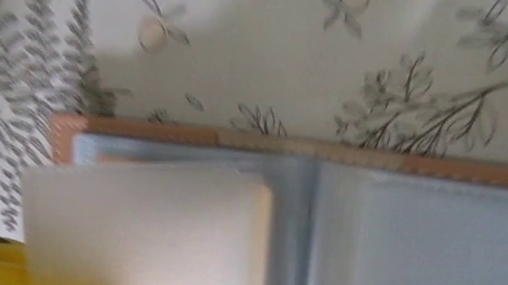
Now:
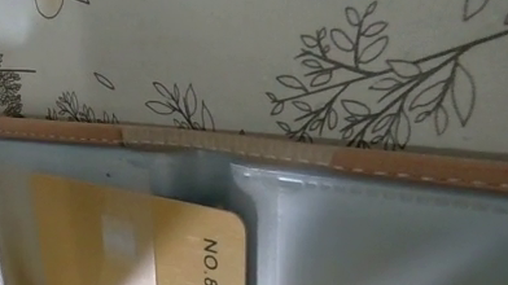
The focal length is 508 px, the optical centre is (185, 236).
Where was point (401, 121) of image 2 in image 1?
[439, 140]
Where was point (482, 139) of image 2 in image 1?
[499, 155]
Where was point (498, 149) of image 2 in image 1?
out of view
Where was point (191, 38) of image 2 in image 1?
[274, 73]
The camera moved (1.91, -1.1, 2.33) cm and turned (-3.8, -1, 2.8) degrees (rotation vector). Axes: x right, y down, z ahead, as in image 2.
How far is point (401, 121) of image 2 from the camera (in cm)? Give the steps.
Match in image 1: (439, 140)
Lens distortion: small
Without the rotation = (439, 140) rotated by (3.8, 1, -2.8) degrees = (448, 91)
Disparity in x = 448 - 401 = 47 px
Pixels from centre = 448 - 185 = 263 px
Depth = (focal length · move right - pixels from centre · move ahead) / disparity = (508 · 1.91 - 263 · 2.33) / 47 = (970.28 - 612.79) / 47 = 357.49 / 47 = 7.6 cm
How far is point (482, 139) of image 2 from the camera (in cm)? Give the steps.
Match in image 1: (499, 155)
Lens distortion: small
Without the rotation = (499, 155) rotated by (3.8, 1, -2.8) degrees = (511, 103)
Disparity in y = 103 - 139 = -36 px
Pixels from centre = 103 - 236 = -133 px
Depth = (focal length · move down - pixels from centre · move ahead) / disparity = (508 · (-1.1) - (-133) · 2.33) / (-36) = (-558.8 - (-309.89)) / (-36) = -248.91 / (-36) = 6.9 cm
